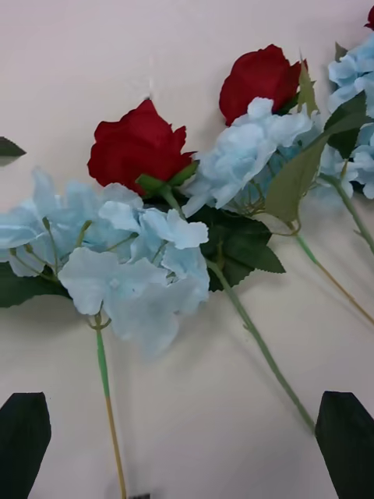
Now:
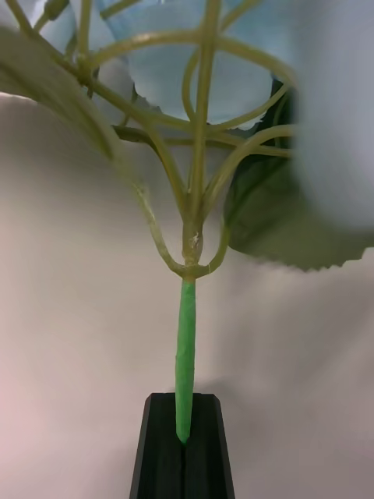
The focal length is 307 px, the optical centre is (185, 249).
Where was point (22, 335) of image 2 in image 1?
[18, 347]
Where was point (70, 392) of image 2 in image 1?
[40, 374]
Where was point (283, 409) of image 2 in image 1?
[143, 379]
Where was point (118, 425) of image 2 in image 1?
[62, 390]
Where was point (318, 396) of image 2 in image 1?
[159, 372]
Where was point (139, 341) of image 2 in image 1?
[75, 348]
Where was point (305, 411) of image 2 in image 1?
[154, 380]
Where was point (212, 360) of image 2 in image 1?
[109, 356]
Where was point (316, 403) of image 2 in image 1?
[159, 376]
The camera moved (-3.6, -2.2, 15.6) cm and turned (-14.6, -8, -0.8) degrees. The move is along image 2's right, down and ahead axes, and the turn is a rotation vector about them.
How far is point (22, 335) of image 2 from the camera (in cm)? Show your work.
In image 1: (18, 347)
Lens distortion: small
Corrected for the turn = (18, 347) rotated by (14.6, 8, 0.8) degrees = (75, 260)
Parallax in y = 260 - 335 = -75 px
Pixels from centre = 260 - 249 = 11 px
Depth = (focal length × move down - pixels from centre × move ahead) / parallax = (307 × (-2.2) - 11 × 15.6) / (-75) = (-675.4 - 171.6) / (-75) = -847 / (-75) = 11.3 cm
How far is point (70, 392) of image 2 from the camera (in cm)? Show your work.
In image 1: (40, 374)
Lens distortion: small
Corrected for the turn = (40, 374) rotated by (14.6, 8, 0.8) degrees = (96, 284)
Parallax in y = 284 - 392 = -108 px
Pixels from centre = 284 - 249 = 35 px
Depth = (focal length × move down - pixels from centre × move ahead) / parallax = (307 × (-2.2) - 35 × 15.6) / (-108) = (-675.4 - 546) / (-108) = -1221.4 / (-108) = 11.3 cm
